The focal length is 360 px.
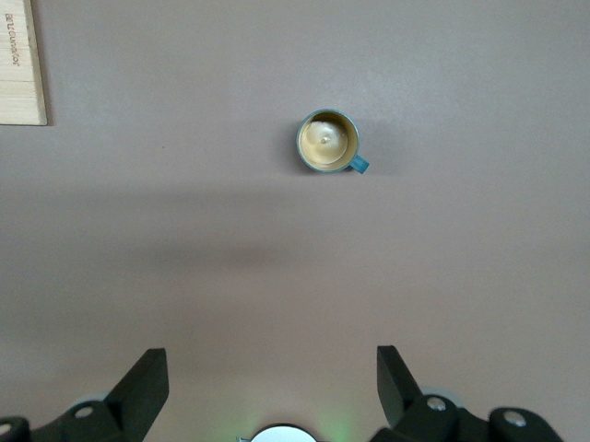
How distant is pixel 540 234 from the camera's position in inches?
22.60

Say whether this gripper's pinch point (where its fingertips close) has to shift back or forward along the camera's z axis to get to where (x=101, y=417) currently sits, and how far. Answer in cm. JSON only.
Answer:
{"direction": "back", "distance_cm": 6.2}

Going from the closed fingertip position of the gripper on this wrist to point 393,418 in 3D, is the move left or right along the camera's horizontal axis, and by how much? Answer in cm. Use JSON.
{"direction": "right", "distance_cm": 4.5}

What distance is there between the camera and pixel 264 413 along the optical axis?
2.243 feet

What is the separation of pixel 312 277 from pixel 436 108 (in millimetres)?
333

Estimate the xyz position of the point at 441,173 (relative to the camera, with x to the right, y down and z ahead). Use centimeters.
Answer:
(22.5, -7.7, 55.8)

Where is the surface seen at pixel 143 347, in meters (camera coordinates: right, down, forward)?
(-0.286, 0.233, 0.657)

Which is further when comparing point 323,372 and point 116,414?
point 323,372

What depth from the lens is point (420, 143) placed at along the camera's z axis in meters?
0.548

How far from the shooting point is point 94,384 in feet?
2.241

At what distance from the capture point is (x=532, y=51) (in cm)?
50.9

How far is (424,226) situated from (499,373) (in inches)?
12.42

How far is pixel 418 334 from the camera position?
0.628 meters

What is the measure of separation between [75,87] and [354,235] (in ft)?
1.635

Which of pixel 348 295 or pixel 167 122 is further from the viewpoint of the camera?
pixel 348 295

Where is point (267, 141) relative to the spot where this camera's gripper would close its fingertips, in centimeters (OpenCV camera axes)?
(-3.5, -18.7, 39.4)

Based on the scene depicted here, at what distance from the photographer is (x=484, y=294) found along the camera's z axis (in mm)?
604

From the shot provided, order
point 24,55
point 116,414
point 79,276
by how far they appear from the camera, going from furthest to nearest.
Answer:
point 79,276 → point 24,55 → point 116,414

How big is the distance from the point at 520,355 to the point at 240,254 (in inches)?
20.78

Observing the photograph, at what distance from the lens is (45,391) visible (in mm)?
691

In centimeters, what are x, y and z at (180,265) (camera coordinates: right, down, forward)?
(-20.2, 7.5, 61.5)

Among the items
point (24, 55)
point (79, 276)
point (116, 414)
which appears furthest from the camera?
point (79, 276)

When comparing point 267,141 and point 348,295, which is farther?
point 348,295

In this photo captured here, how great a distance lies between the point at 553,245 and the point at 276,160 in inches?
18.59

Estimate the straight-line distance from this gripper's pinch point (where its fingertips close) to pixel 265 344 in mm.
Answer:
512

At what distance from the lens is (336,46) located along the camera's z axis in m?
0.519
